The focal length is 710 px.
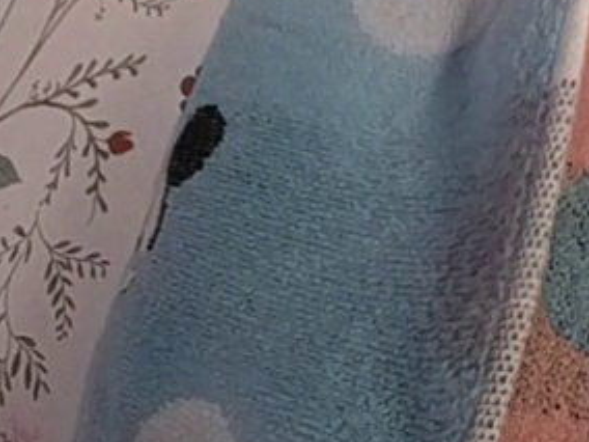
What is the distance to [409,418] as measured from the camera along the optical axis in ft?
0.46

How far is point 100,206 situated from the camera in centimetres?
21.1

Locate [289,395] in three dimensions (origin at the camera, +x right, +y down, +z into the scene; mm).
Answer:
(-2, 38, 153)

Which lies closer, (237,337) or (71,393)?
(237,337)

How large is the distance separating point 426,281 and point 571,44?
2.51 inches

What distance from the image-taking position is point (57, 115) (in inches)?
9.01

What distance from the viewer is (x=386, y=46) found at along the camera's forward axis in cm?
17.6

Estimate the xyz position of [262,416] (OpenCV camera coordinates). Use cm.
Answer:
(-0.8, 4.3, 15.4)

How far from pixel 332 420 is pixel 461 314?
0.04 m

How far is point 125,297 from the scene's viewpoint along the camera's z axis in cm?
19.2

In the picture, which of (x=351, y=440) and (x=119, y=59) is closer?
(x=351, y=440)

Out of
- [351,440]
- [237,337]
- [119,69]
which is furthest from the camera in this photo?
[119,69]

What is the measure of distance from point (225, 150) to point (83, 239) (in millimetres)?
57

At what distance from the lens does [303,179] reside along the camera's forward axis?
0.568ft

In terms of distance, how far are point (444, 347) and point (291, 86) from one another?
80 mm

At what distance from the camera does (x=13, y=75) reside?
0.801 feet

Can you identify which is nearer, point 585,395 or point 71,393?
point 585,395

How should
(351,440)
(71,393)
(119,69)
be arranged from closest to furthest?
(351,440) → (71,393) → (119,69)

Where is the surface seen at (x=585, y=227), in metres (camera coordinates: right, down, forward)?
(0.066, 0.001, 0.151)

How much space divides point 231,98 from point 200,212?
32 millimetres

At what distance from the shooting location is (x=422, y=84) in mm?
168

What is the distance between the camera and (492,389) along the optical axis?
0.445 feet
